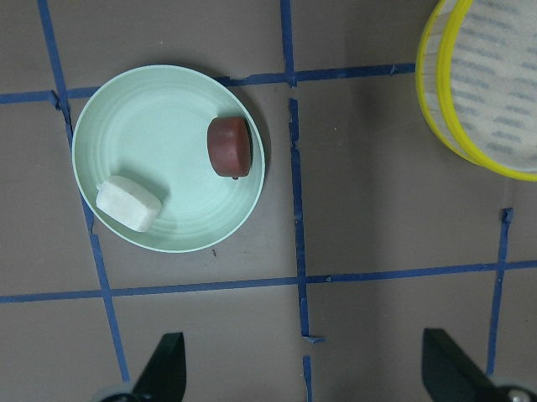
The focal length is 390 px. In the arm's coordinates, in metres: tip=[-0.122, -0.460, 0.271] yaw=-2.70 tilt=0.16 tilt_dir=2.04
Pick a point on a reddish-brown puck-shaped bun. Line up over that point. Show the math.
Reddish-brown puck-shaped bun: at (228, 138)
Where the gripper would land: (281, 185)
Error right in the picture ≈ -0.052 m
Error up in the picture ≈ 0.059 m
Picture right, in the arm's axes = (cos(yaw), sin(yaw)) = (cos(-2.70), sin(-2.70)) = (-0.904, -0.427)
Picture up, in the arm's axes = (-sin(yaw), cos(yaw)) = (0.427, -0.904)
Move = error right × picture right + error up × picture up = -0.052 × (-0.904, -0.427) + 0.059 × (0.427, -0.904) = (0.072, -0.031) m
Goal = tip + move = (-0.122, -0.460) + (0.072, -0.031) = (-0.050, -0.491) m
Length of the move = √(0.072² + (-0.031)²) = 0.078 m
Lined up to begin with (within 0.02 m)? 0.078 ≥ 0.02, so no
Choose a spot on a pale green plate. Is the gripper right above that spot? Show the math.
Pale green plate: at (140, 131)
Where the gripper would land: (281, 185)
Error right in the picture ≈ -0.149 m
Error up in the picture ≈ 0.064 m
Picture right, in the arm's axes = (cos(yaw), sin(yaw)) = (cos(-2.70), sin(-2.70)) = (-0.904, -0.427)
Picture up, in the arm's axes = (-sin(yaw), cos(yaw)) = (0.427, -0.904)
Move = error right × picture right + error up × picture up = -0.149 × (-0.904, -0.427) + 0.064 × (0.427, -0.904) = (0.162, 0.006) m
Goal = tip + move = (-0.122, -0.460) + (0.162, 0.006) = (0.040, -0.454) m
Length of the move = √(0.162² + 0.006²) = 0.162 m
Lined up (within 0.02 m)? 0.162 ≥ 0.02, so no
